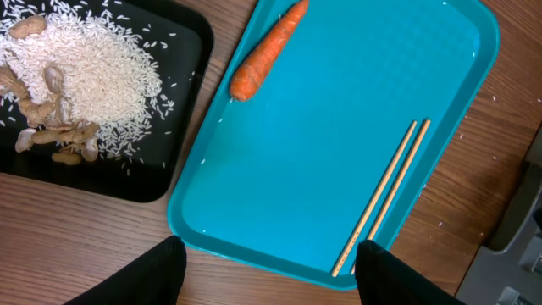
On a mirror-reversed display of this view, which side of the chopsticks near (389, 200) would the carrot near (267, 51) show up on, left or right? Right
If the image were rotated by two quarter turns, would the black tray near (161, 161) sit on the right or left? Right
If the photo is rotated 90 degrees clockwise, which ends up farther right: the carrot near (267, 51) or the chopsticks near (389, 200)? The carrot
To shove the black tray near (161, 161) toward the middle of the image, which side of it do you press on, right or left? Left
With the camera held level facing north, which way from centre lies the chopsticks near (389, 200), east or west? East
